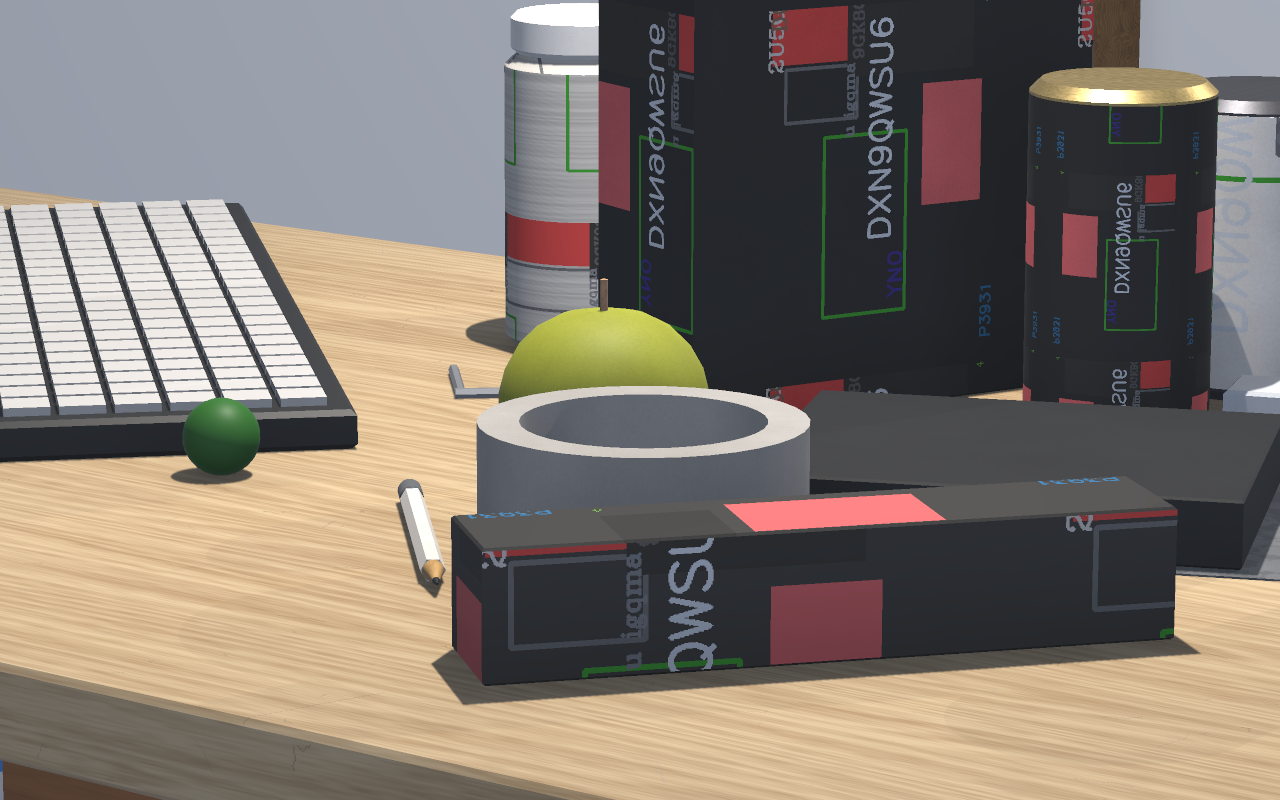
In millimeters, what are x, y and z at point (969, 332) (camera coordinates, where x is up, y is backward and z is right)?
(25, -1597, 120)

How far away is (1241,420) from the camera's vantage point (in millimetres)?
1459

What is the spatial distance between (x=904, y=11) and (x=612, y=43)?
10.4cm

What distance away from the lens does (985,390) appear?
1606mm

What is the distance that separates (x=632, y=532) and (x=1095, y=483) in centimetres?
15.0

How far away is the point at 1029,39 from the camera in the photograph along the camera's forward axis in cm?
158.7

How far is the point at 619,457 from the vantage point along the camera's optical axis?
1288 millimetres

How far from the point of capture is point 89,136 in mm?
4586

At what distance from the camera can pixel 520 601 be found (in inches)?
48.16

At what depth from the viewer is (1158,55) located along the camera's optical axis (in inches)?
166.83

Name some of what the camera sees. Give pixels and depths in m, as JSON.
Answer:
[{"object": "ball", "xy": [221, 436], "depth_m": 1.463}, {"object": "box", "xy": [810, 579], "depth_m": 1.244}]

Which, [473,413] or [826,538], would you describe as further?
[473,413]

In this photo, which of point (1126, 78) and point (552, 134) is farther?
point (552, 134)

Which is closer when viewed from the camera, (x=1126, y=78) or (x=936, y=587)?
(x=936, y=587)

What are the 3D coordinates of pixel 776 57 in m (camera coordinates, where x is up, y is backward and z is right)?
(0.119, -1.531, 0.048)

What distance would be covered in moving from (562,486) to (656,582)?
0.242 feet

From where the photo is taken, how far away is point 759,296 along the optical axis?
5.072 feet

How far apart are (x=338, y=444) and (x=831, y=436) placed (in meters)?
0.185
